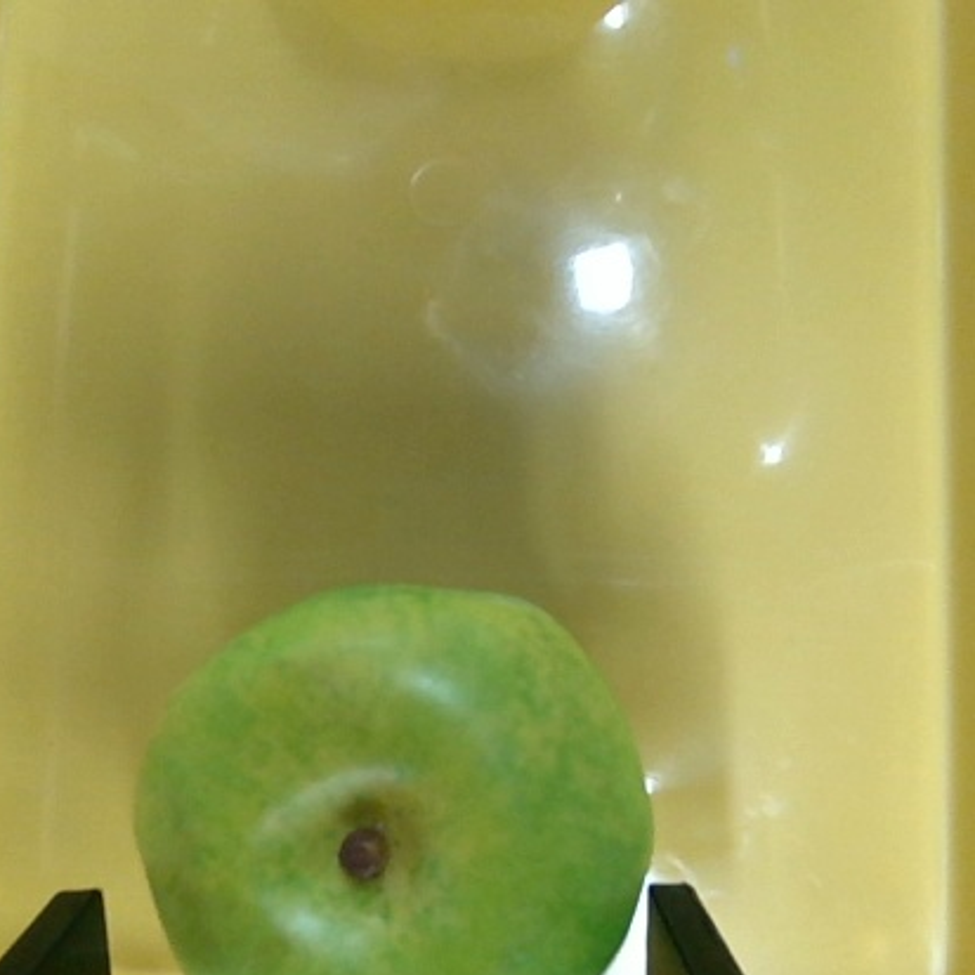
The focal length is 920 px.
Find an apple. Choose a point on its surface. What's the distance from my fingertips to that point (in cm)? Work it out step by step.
Where the fingertips would meet: at (377, 903), depth ≈ 16.4 cm
Apple: at (393, 808), depth ≈ 12.1 cm
Ahead = object depth - fingertip depth = 12.1 - 16.4 = -4.3 cm
Right of the fingertips ≈ 0.5 cm
Down from the fingertips ≈ -2.8 cm
Distance = sqrt(ahead^2 + right^2 + down^2) = sqrt((-4.3)^2 + 0.5^2 + (-2.8)^2) = 5.2 cm
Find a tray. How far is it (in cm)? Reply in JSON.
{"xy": [723, 329], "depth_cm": 19.5}
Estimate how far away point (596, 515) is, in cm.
19.2
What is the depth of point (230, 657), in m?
0.132
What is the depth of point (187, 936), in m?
0.127
